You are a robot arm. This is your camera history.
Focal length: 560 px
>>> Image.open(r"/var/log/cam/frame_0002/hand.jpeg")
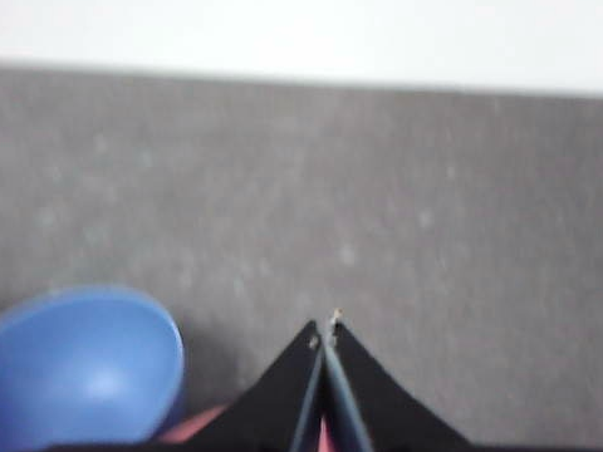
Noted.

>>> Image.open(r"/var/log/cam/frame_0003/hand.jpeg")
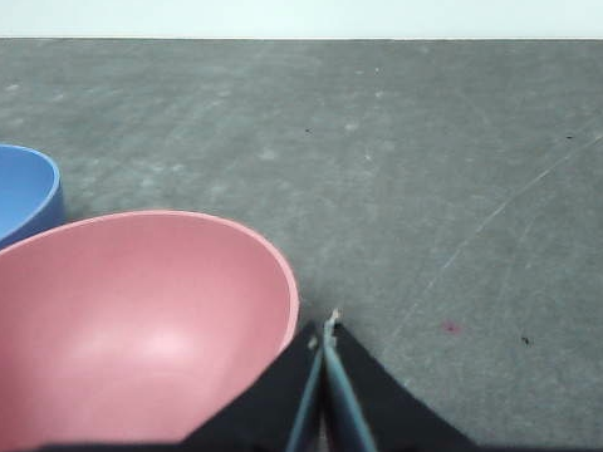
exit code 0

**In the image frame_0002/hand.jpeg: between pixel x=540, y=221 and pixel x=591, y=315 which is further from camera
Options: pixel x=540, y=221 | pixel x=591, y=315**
pixel x=540, y=221

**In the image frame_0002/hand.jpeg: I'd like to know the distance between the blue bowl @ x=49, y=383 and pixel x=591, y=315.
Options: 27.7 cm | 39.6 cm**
39.6 cm

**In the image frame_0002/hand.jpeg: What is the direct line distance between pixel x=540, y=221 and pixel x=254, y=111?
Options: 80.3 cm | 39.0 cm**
39.0 cm

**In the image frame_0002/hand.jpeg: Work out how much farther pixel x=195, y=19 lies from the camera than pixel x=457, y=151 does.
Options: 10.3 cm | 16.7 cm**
16.7 cm

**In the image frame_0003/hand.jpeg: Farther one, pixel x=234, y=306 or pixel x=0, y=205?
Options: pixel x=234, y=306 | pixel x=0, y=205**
pixel x=0, y=205

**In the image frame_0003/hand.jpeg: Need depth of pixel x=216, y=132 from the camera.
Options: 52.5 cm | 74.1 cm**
52.5 cm

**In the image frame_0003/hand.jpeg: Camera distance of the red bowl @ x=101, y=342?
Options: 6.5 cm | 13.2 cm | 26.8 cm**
26.8 cm

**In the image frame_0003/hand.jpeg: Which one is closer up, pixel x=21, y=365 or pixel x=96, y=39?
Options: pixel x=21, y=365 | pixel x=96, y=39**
pixel x=21, y=365

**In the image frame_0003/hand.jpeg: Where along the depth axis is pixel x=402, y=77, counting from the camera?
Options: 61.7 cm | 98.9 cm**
61.7 cm

